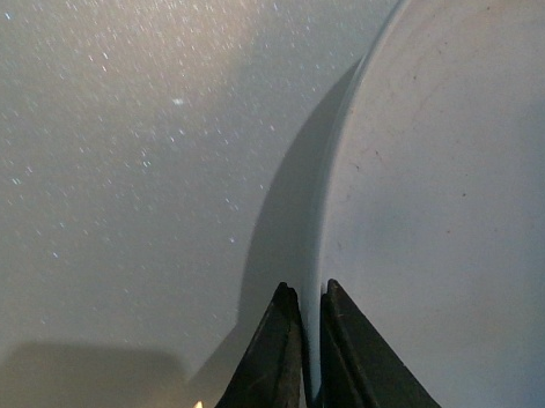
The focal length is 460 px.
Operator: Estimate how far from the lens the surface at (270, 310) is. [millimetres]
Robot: about 87 millimetres
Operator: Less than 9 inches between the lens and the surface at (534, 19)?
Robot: yep
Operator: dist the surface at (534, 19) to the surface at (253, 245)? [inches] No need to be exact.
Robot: about 4 inches
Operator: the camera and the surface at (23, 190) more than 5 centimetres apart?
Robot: yep
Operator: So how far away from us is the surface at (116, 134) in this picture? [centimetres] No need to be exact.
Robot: about 10 centimetres
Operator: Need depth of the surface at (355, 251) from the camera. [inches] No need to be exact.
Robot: about 4 inches
